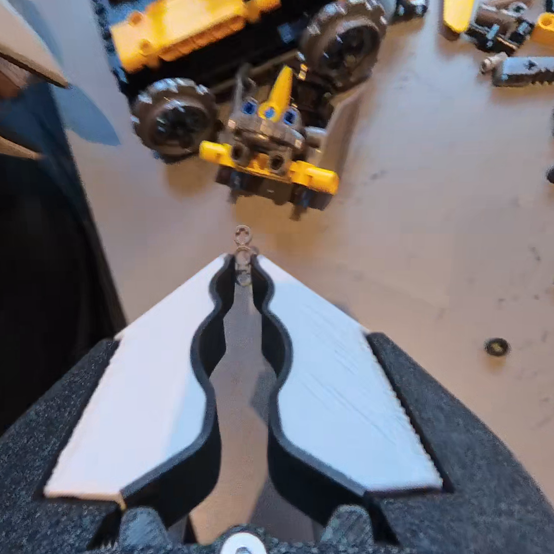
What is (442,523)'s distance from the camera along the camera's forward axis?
5.9 cm

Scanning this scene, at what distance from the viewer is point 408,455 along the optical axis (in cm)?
6.9

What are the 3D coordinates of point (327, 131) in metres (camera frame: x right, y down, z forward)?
(0.019, -0.057, 0.166)

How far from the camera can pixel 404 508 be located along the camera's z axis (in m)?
0.06

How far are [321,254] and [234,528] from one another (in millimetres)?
120

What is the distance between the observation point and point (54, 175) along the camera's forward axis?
10.72 inches

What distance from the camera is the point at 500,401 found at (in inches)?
6.26

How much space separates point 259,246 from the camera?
18.9cm

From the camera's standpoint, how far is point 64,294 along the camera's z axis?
0.23m

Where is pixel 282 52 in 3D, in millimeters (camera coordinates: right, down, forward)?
(1, -103, 195)

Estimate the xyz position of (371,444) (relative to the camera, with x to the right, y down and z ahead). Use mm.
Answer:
(16, 30, 71)

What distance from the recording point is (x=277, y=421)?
7.4 centimetres

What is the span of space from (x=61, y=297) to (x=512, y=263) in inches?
9.28

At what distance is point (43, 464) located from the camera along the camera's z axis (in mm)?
62
